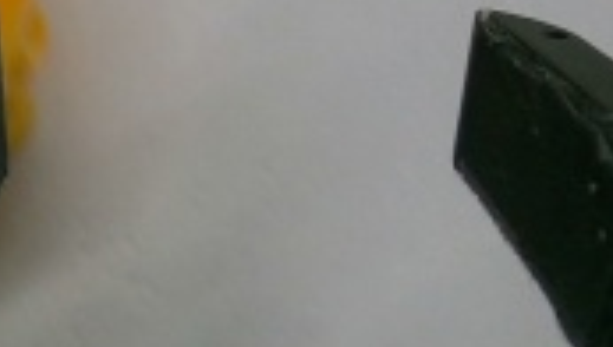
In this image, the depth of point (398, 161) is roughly 195 millimetres.
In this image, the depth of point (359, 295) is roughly 181 millimetres.
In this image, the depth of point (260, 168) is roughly 185 millimetres.
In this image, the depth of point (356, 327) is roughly 178 millimetres.
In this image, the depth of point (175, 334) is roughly 168 millimetres.
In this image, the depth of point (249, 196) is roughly 182 millimetres.
